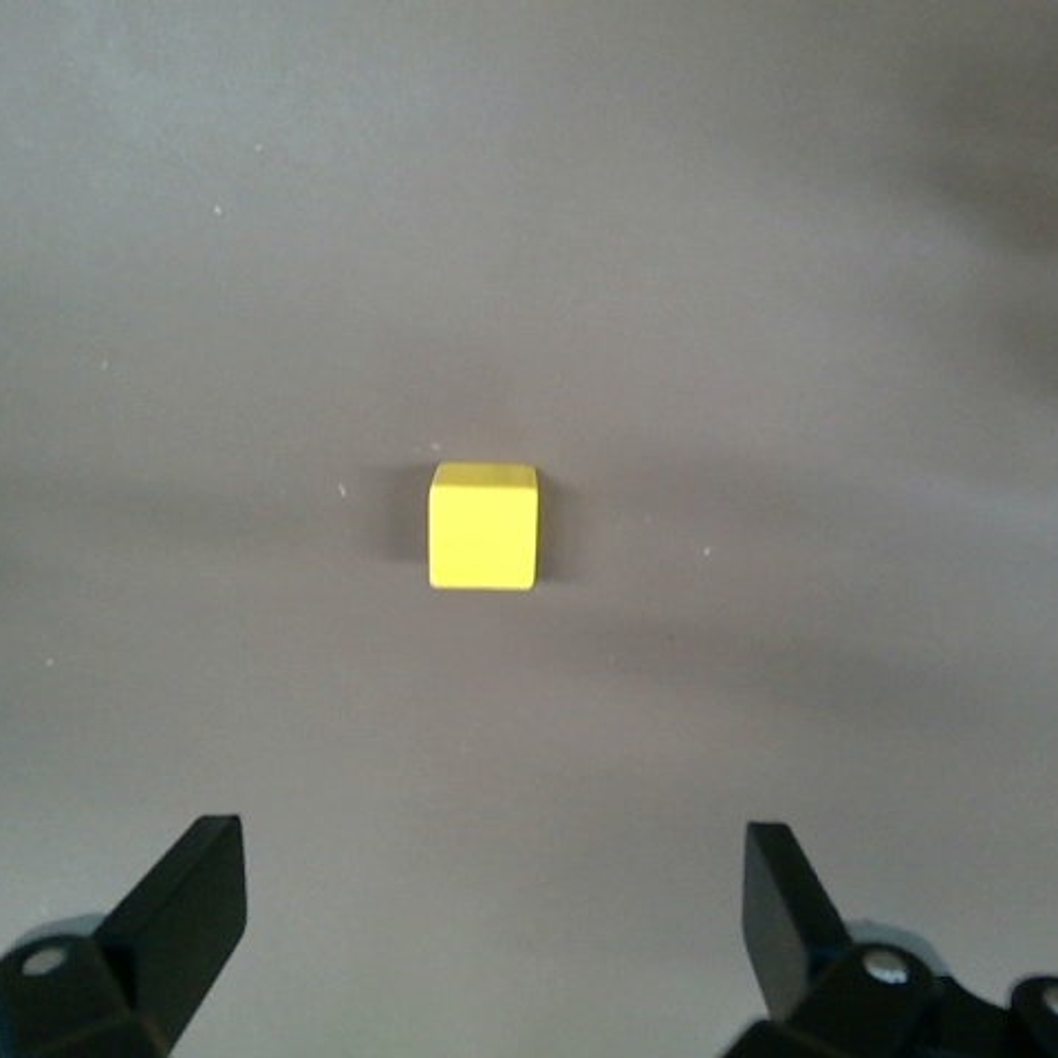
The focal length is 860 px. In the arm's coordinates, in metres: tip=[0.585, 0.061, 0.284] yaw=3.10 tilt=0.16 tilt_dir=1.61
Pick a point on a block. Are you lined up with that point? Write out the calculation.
Block: pixel (483, 527)
Spot straight below the gripper: (523, 519)
Error right in the image ~ -0.019 m
Error up in the image ~ -0.005 m
Image right, in the arm's axes = (cos(yaw), sin(yaw)) = (cos(3.10), sin(3.10)) = (-0.999, 0.042)
Image up, in the arm's axes = (-sin(yaw), cos(yaw)) = (-0.042, -0.999)
Move = error right * image right + error up * image up = -0.019 * (-0.999, 0.042) + (-0.005) * (-0.042, -0.999) = (0.019, 0.004) m
Target = tip + move = (0.585, 0.061) + (0.019, 0.004) = (0.604, 0.065) m
Length of the move = sqrt(0.019**2 + 0.004**2) = 0.019 m
Lined up (within 0.02 m)? 0.019 < 0.02, so yes
